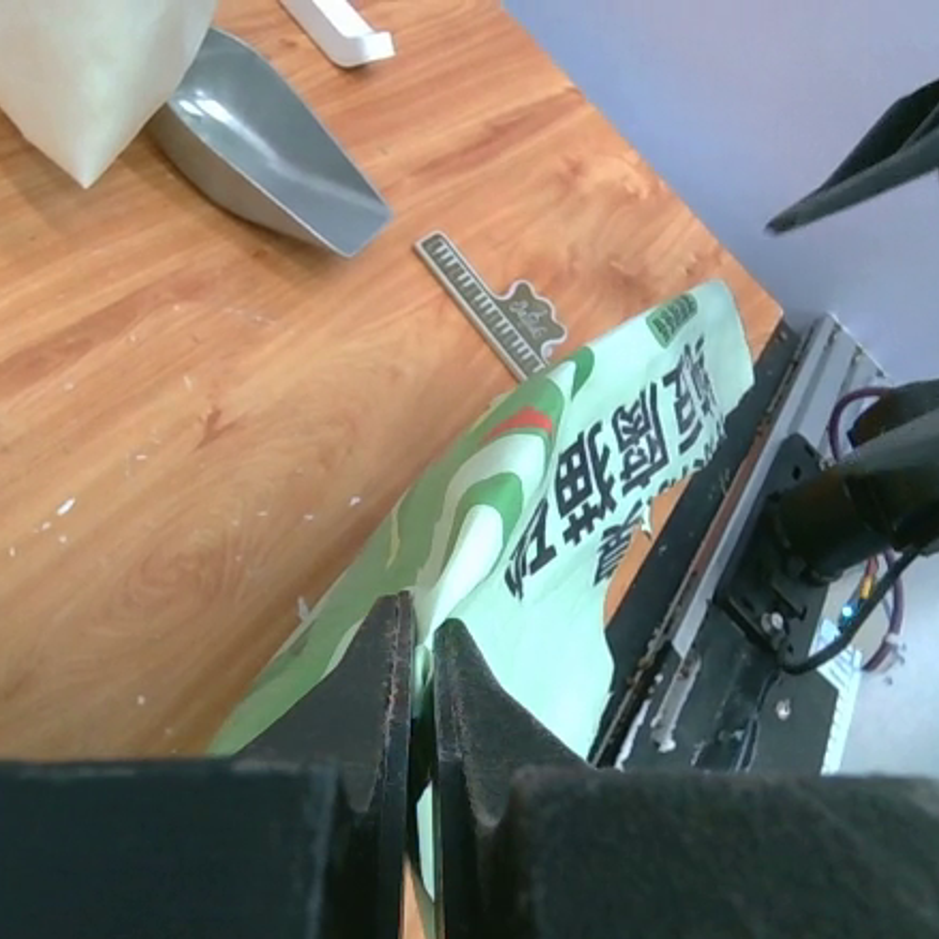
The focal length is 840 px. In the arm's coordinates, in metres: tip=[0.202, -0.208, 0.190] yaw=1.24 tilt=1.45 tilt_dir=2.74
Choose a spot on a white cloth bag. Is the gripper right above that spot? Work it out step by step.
White cloth bag: pixel (80, 73)
Spot straight below the gripper: (424, 624)
Offset right in the image: about -0.098 m
Offset up in the image: about 0.222 m
Image right, in the arm's axes = (cos(yaw), sin(yaw)) = (cos(1.24), sin(1.24)) = (0.325, 0.946)
Image up, in the arm's axes = (-sin(yaw), cos(yaw)) = (-0.946, 0.325)
Move = offset right * image right + offset up * image up = -0.098 * (0.325, 0.946) + 0.222 * (-0.946, 0.325) = (-0.242, -0.021) m
Goal = tip + move = (0.202, -0.208) + (-0.242, -0.021) = (-0.040, -0.229) m
Distance to move = sqrt((-0.242)^2 + (-0.021)^2) = 0.243 m
Lined up (within 0.02 m)? 0.243 >= 0.02, so no
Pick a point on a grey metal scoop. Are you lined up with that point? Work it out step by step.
Grey metal scoop: pixel (236, 129)
Spot straight below the gripper: (424, 624)
Offset right in the image: about -0.034 m
Offset up in the image: about 0.343 m
Image right, in the arm's axes = (cos(yaw), sin(yaw)) = (cos(1.24), sin(1.24)) = (0.325, 0.946)
Image up, in the arm's axes = (-sin(yaw), cos(yaw)) = (-0.946, 0.325)
Move = offset right * image right + offset up * image up = -0.034 * (0.325, 0.946) + 0.343 * (-0.946, 0.325) = (-0.336, 0.079) m
Goal = tip + move = (0.202, -0.208) + (-0.336, 0.079) = (-0.134, -0.129) m
Distance to move = sqrt((-0.336)^2 + 0.079^2) = 0.345 m
Lined up (within 0.02 m)? 0.345 >= 0.02, so no
